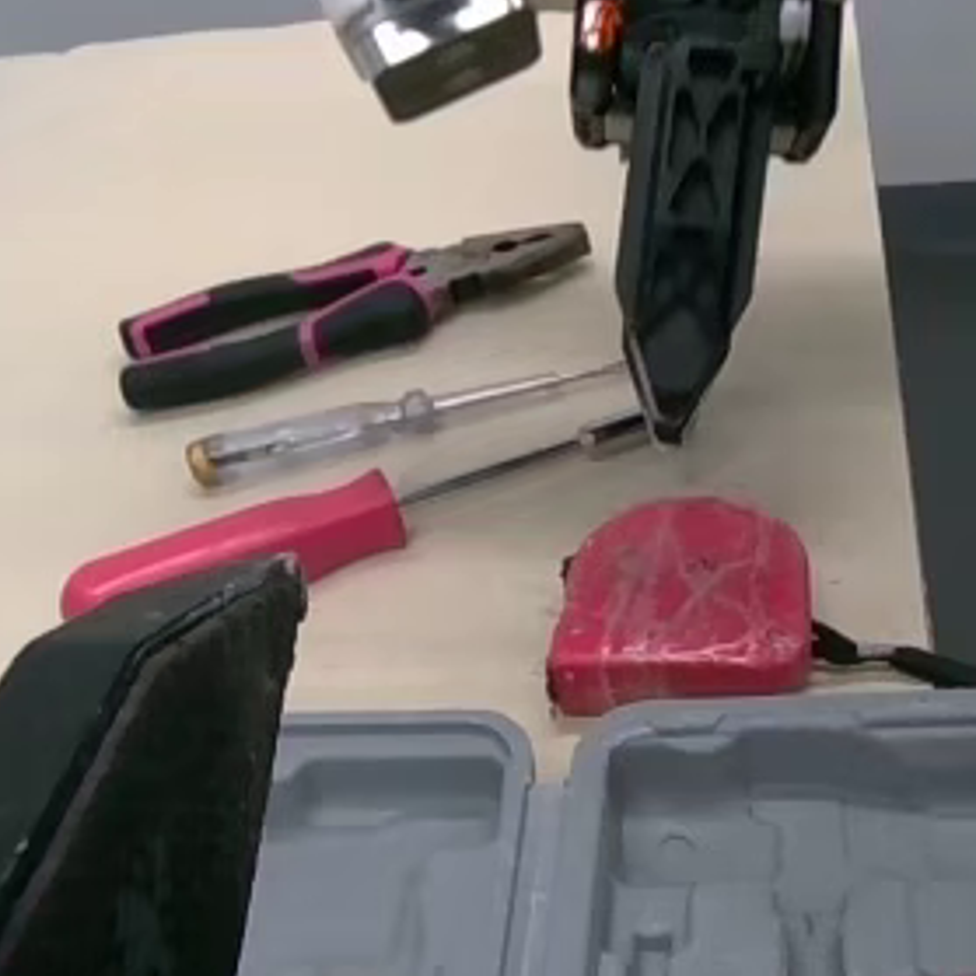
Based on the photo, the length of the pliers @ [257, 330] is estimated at 153 millimetres.
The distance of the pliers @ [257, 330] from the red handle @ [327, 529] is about 127 millimetres.
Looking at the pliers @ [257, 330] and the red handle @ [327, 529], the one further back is the pliers.
